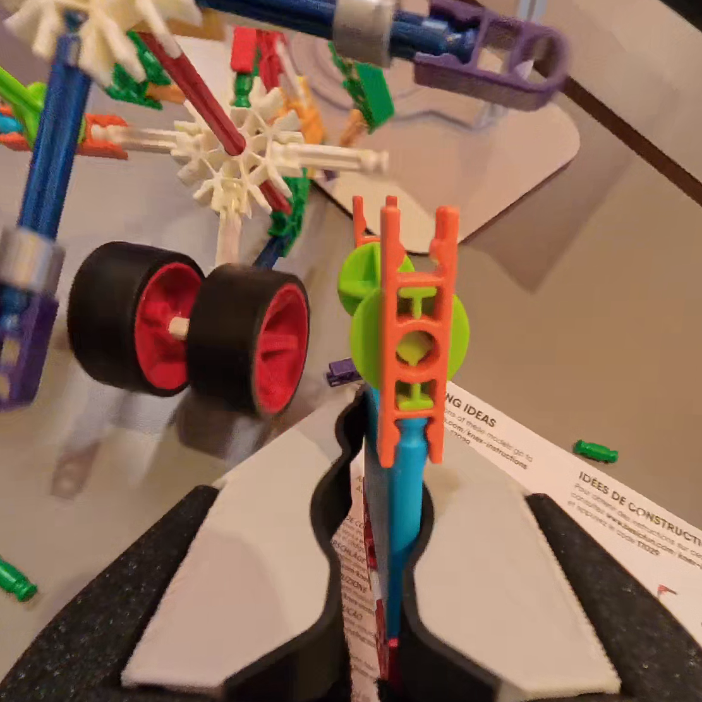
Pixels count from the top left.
* **lens-to-spot at pixel (446, 488) distance:** 9 cm.
* **far object the spot at pixel (540, 554) vs the spot at pixel (570, 429):** The spot at pixel (570, 429).
* **the spot at pixel (88, 204) distance from lens:** 24 cm.
* **the spot at pixel (227, 311)-to-spot at pixel (217, 44) depth gap:** 17 cm.
* **the spot at pixel (74, 217) range from camera:** 23 cm.
* **3D distance between the spot at pixel (446, 488) and the spot at pixel (217, 44):** 29 cm.
